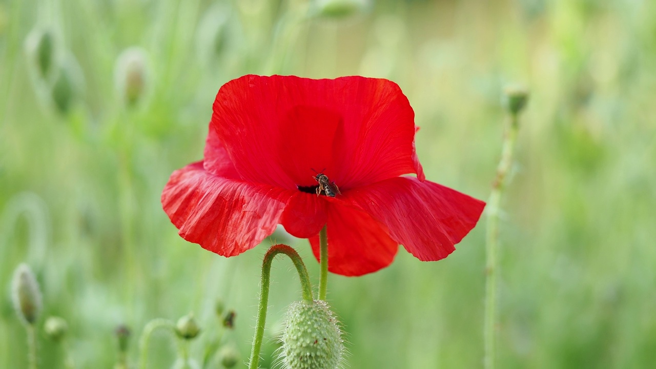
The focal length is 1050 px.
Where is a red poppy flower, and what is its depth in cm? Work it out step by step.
Location: (287, 162)
Edges: (177, 170), (484, 204)
Size in pixels = √((484 - 177)² + (204 - 170)²) = 309 px
True size ≈ 7.8 cm
Distance from the camera = focal length · true size / size in pixels = 1050 · 7.8 / 309 = 26.5 cm
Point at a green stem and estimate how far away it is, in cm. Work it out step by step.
Location: (323, 263)
Edges: (323, 226), (323, 299)
Size in pixels = 299 - 226 = 73 px
True size ≈ 1.9 cm
Distance from the camera = focal length · true size / size in pixels = 1050 · 1.9 / 73 = 27.3 cm
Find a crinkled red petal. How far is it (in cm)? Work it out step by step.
Location: (316, 130)
Edges: (212, 123), (412, 137)
Size in pixels = √((412 - 212)² + (137 - 123)²) = 200 px
True size ≈ 5.1 cm
Distance from the camera = focal length · true size / size in pixels = 1050 · 5.1 / 200 = 26.8 cm
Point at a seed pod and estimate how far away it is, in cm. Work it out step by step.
Location: (26, 294)
Edges: (21, 264), (30, 324)
Size in pixels = √((30 - 21)² + (324 - 264)²) = 61 px
True size ≈ 1.8 cm
Distance from the camera = focal length · true size / size in pixels = 1050 · 1.8 / 61 = 31.0 cm
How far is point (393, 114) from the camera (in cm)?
26.3
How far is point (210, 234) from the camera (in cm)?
25.2
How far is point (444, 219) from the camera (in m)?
0.269
